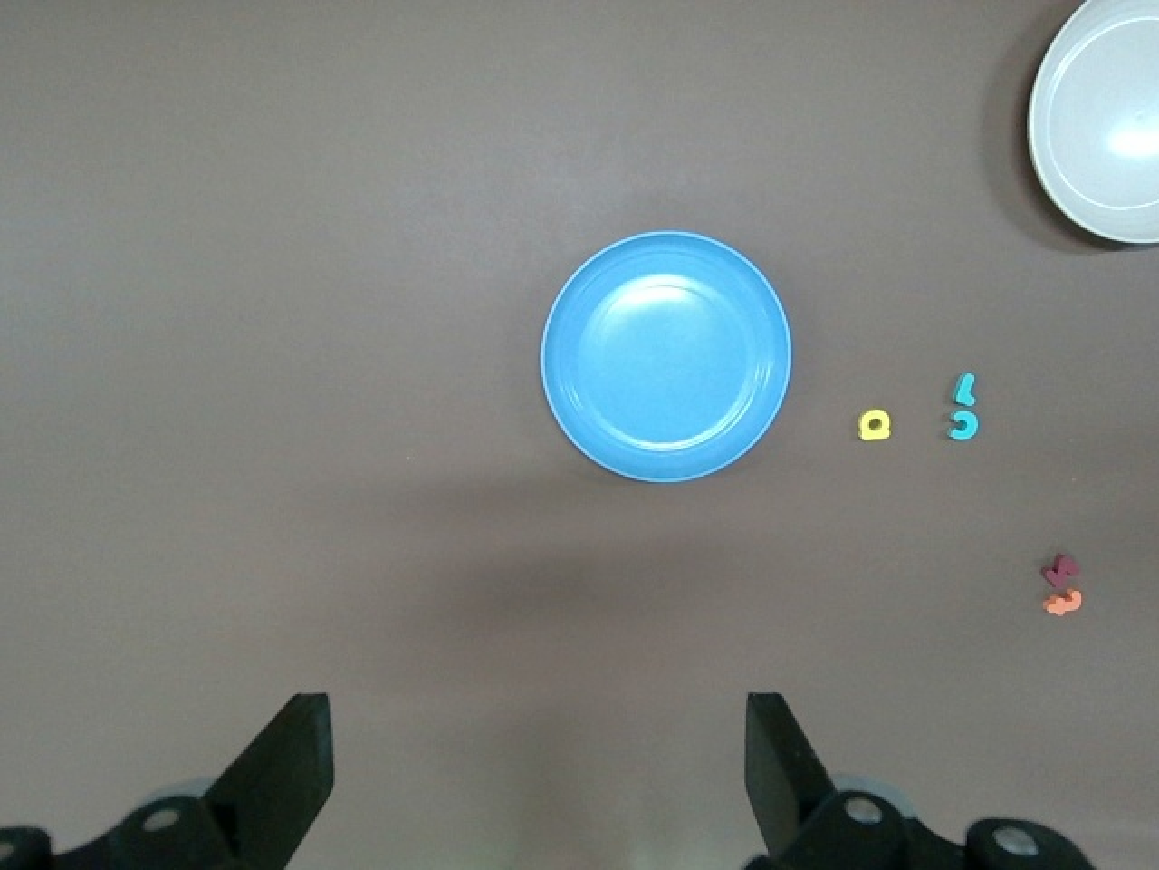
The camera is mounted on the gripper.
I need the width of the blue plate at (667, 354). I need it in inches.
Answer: 8 inches.
